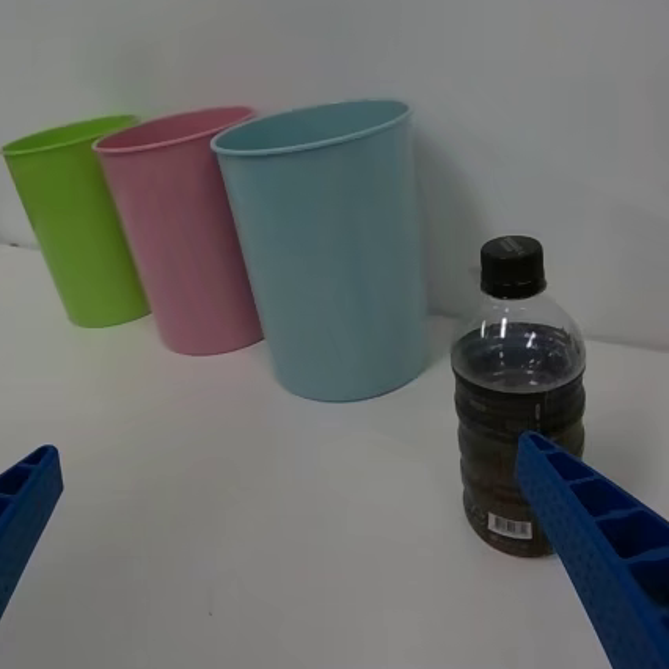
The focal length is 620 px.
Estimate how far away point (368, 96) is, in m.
0.551
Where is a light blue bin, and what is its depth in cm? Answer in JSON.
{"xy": [330, 248], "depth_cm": 45.5}
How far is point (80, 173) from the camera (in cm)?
63.4
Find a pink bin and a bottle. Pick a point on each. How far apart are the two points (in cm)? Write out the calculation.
Pink bin: at (182, 233), depth: about 56.2 cm
Bottle: at (519, 404), depth: about 30.3 cm
Difference across the image: about 23.3 cm
Depth difference = 56.2 - 30.3 = 25.9 cm
Total distance = sqrt(difference across the image^2 + depth difference^2) = sqrt(23.3^2 + 25.9^2) = 34.8 cm
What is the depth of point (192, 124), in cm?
66.3
